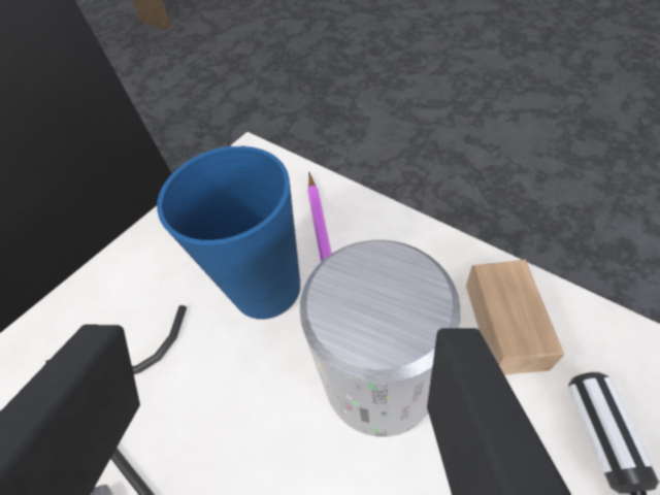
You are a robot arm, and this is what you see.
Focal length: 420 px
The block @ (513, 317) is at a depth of 26 centimeters.
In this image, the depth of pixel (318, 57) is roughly 202 centimeters.
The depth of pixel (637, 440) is 22 centimeters.
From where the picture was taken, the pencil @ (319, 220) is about 35 centimeters away.
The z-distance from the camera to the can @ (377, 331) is 18 centimeters.
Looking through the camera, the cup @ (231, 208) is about 30 centimeters away.
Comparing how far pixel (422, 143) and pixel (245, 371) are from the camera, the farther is pixel (422, 143).
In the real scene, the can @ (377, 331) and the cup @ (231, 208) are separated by 16 centimeters, point to point.
